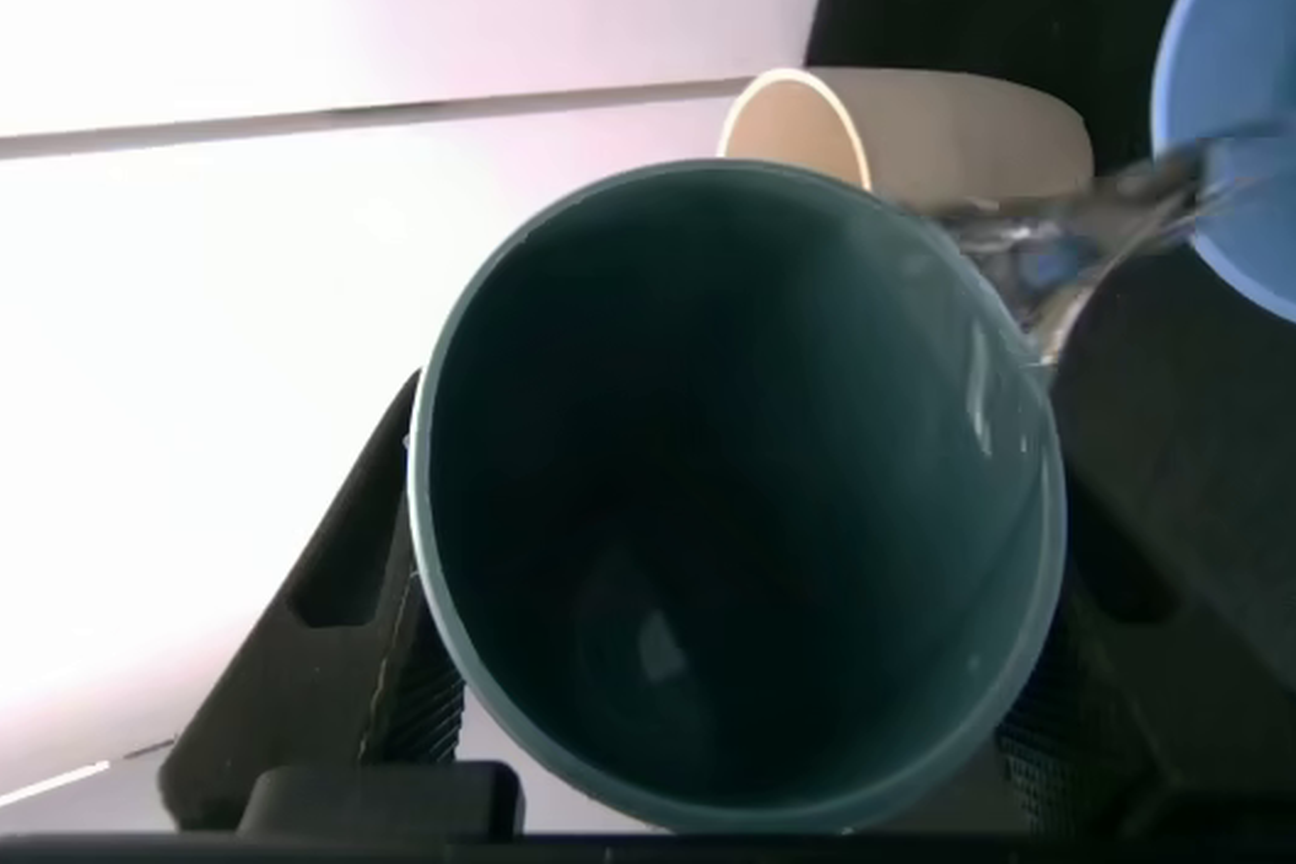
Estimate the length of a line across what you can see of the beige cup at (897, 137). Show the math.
Real size ≈ 11.0 cm
Edges: (724, 128), (1089, 148)
Size in pixels = √((1089 − 724)² + (148 − 128)²) = 366 px
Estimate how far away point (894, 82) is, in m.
0.22
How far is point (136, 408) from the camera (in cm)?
38.1
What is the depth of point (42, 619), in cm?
44.0
